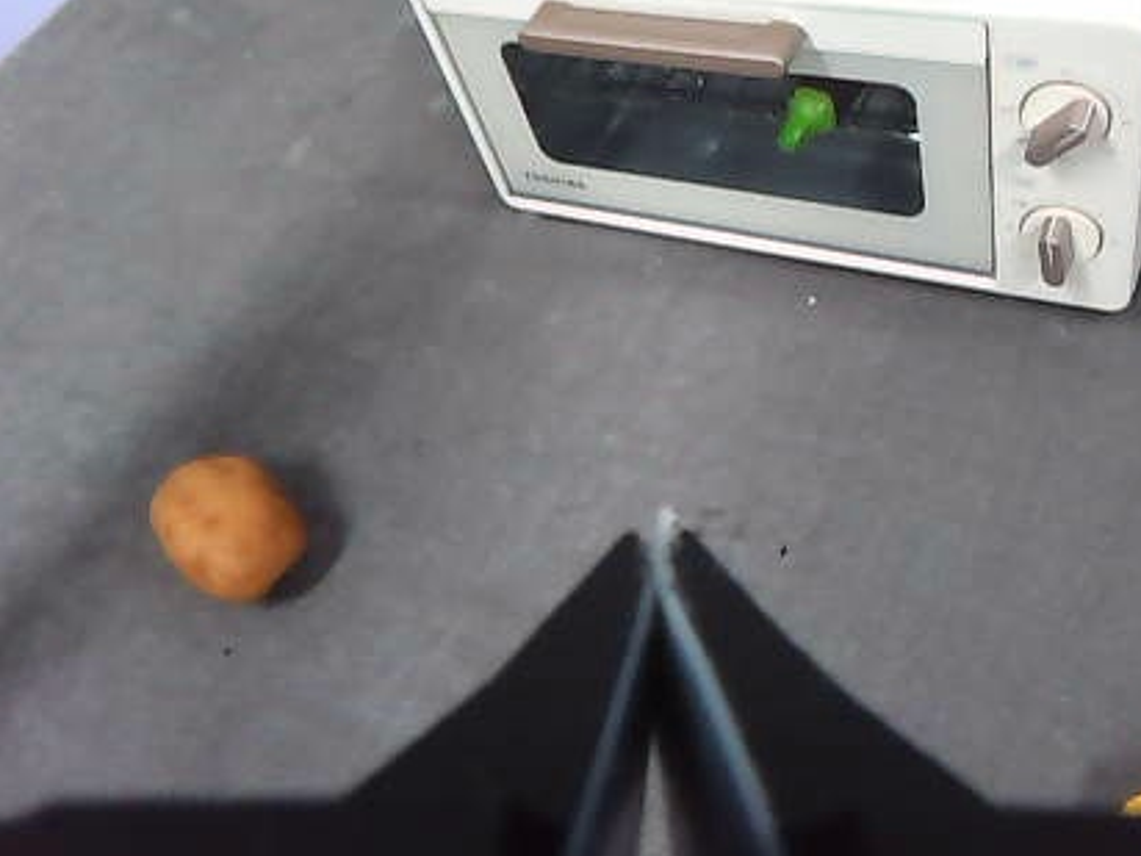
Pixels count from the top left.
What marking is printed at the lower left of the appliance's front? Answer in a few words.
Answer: Toshiba brand name
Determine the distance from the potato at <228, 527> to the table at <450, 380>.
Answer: about 14.8 centimetres
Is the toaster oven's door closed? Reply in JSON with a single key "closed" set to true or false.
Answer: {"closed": true}
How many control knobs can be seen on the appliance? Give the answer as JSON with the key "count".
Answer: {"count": 2}
